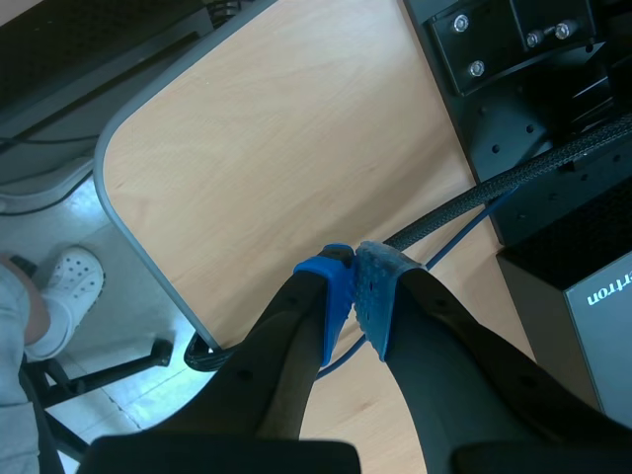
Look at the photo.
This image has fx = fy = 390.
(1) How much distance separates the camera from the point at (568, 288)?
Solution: around 25.0cm
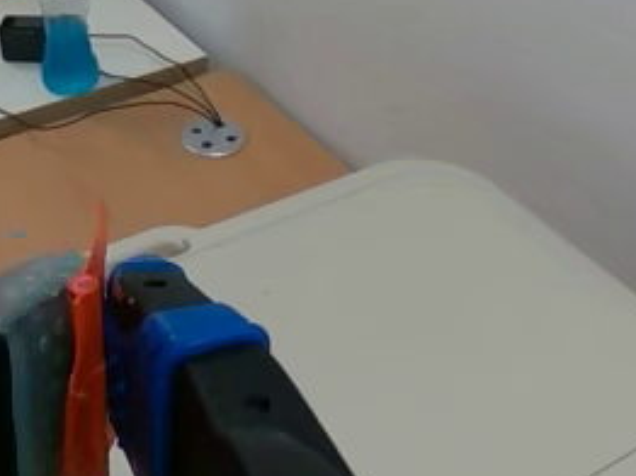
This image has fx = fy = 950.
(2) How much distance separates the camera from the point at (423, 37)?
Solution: around 91.1cm
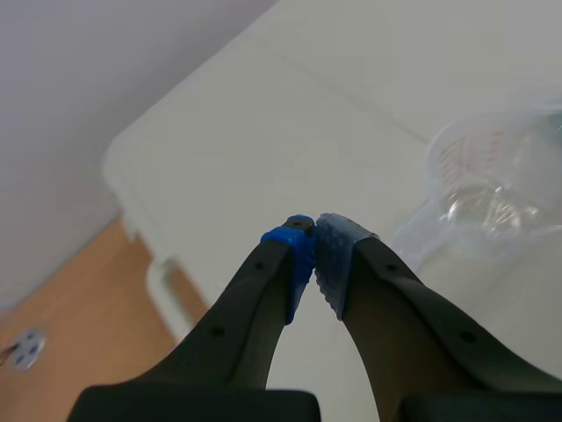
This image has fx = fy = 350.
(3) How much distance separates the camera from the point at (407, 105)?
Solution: around 36.4cm
